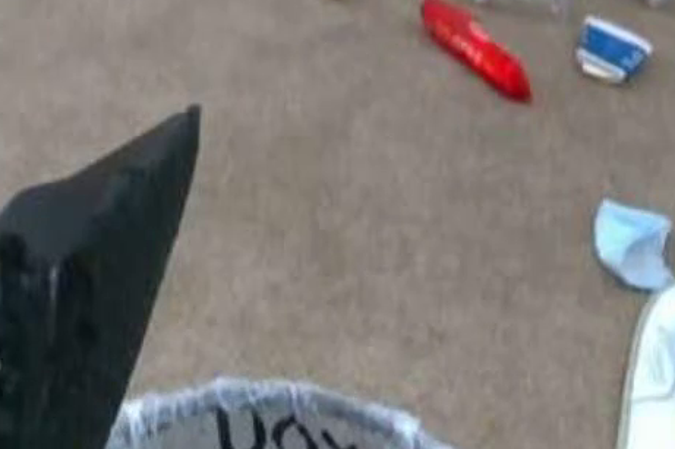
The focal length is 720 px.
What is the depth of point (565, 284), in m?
0.804
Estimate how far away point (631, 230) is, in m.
0.853
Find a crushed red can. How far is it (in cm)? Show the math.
Location: (451, 25)
Opposite edges: (422, 2), (530, 91)
Apparent size = sqrt((530 - 422)**2 + (91 - 2)**2) = 140 px
True size ~ 21.4 cm
Distance = focal length * true size / apparent size = 720 * 21.4 / 140 = 110.1 cm
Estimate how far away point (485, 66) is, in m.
1.067
